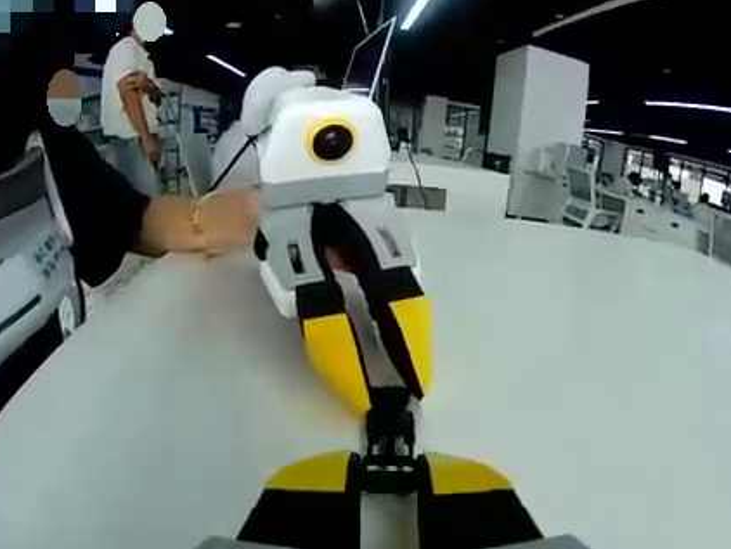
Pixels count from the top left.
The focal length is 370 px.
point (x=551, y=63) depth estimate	10.7 ft.
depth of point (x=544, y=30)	9.6 ft.
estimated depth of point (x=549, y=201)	11.1 ft.
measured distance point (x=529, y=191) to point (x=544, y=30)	6.5 ft.
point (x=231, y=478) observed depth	0.5 ft.
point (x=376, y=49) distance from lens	2.5 ft.
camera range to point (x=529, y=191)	12.1 ft.
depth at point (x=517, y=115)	11.7 ft.
